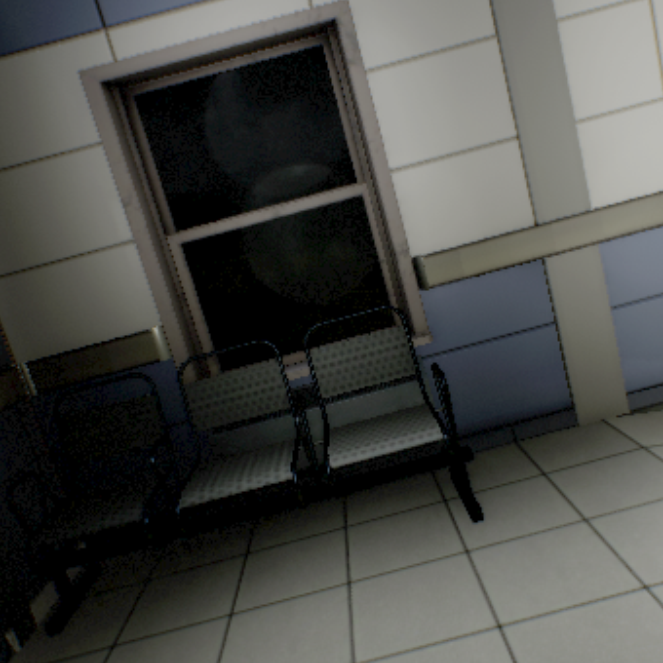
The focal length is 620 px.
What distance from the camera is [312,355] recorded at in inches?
126

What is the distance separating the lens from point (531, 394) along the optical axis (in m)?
3.43

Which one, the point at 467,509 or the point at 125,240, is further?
the point at 125,240

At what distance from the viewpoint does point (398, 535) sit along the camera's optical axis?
279 centimetres

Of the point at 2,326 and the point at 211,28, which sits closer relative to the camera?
the point at 211,28

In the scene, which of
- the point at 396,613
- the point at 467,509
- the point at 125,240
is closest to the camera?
the point at 396,613

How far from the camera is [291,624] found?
2.35 meters

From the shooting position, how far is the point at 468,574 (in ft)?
7.68

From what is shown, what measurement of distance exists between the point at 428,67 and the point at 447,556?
235 centimetres

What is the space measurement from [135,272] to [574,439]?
2487 millimetres

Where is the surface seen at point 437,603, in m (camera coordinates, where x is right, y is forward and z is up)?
(0.39, 2.22, -1.00)

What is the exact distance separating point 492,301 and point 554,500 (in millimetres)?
1125

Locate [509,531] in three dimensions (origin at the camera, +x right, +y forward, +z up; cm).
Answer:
(75, 256, -84)

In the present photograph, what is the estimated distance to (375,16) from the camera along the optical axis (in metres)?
3.14

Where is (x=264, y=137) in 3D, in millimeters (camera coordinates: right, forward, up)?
(-350, 3402, 1028)

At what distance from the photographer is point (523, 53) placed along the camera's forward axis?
3.14 metres

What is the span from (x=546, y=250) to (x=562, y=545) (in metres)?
1.56

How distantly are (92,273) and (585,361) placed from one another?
2.68m

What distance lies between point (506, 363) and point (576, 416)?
50 cm

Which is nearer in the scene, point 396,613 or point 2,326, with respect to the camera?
point 396,613

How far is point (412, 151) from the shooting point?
324 cm

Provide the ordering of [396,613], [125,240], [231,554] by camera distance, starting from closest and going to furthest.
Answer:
[396,613], [231,554], [125,240]

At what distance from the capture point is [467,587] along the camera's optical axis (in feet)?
7.41
